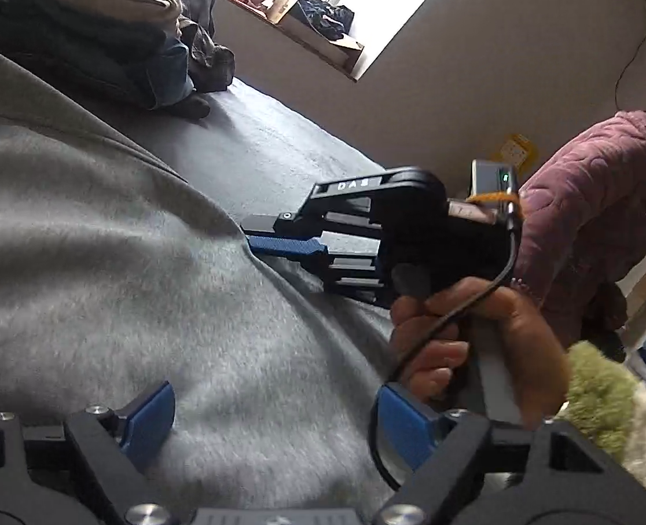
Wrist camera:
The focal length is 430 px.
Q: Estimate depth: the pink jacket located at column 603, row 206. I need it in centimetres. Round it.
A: around 74 cm
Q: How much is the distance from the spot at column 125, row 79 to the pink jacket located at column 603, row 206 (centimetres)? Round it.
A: around 84 cm
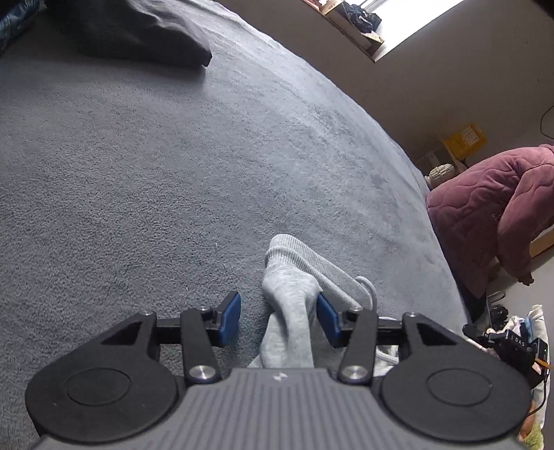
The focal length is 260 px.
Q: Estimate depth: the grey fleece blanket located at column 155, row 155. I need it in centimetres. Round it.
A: around 18 cm
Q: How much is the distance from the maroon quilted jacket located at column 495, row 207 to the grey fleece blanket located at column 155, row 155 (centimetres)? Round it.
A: around 81 cm
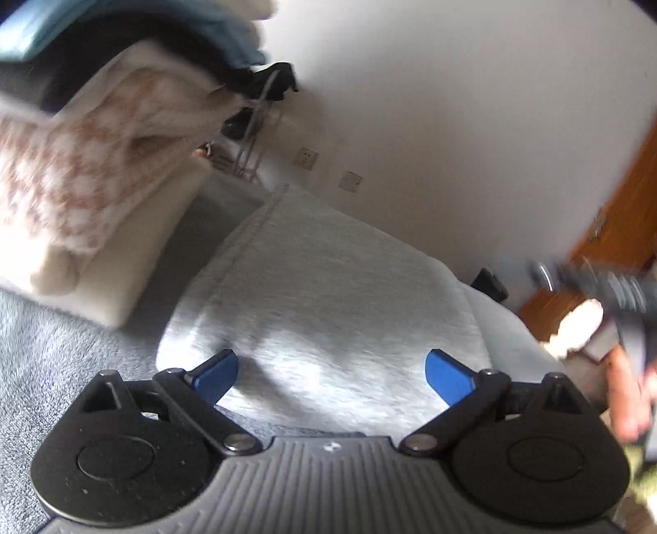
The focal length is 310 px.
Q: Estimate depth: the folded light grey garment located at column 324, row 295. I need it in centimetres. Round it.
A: around 20 cm
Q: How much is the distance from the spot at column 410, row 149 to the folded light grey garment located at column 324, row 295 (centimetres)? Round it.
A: around 127 cm
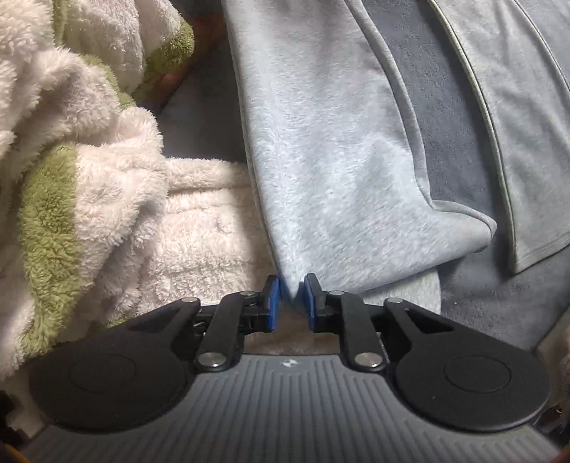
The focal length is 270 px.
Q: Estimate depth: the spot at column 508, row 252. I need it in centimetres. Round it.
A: around 27 cm
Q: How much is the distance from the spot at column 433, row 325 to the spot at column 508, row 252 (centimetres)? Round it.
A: around 31 cm
